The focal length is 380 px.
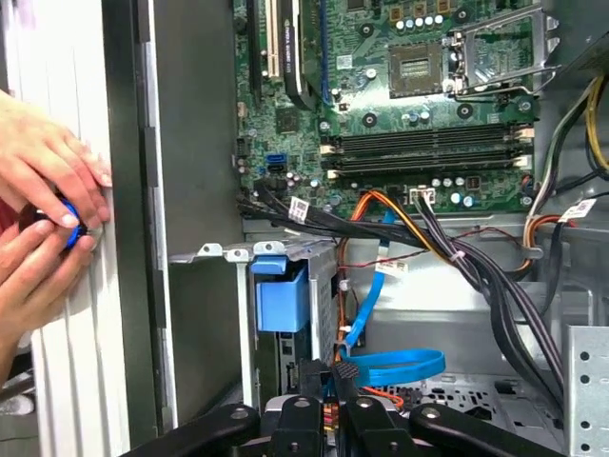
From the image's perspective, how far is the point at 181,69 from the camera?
236mm

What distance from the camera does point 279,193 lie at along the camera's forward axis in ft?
1.107

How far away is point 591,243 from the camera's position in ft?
0.678

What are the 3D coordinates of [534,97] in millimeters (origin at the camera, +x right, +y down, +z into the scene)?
(182, -106, 292)

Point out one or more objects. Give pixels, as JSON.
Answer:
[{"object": "blue cable", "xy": [399, 367]}]

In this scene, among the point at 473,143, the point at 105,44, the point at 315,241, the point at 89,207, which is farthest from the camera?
the point at 89,207

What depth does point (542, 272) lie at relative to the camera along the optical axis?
10.28 inches

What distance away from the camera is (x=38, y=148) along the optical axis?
0.352 m

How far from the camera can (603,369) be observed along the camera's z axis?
15.8 centimetres

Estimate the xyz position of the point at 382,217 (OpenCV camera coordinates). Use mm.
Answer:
(65, -12, 308)

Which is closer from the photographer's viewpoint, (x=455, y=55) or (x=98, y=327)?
(x=455, y=55)

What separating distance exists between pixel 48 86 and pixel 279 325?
0.421m

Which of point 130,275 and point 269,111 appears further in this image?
point 269,111

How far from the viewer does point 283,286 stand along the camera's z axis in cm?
19.7

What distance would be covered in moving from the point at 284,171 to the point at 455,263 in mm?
162

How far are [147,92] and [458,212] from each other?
23.9cm

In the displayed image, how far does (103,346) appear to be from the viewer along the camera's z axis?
16.68 inches

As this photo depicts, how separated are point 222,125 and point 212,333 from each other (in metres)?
0.169
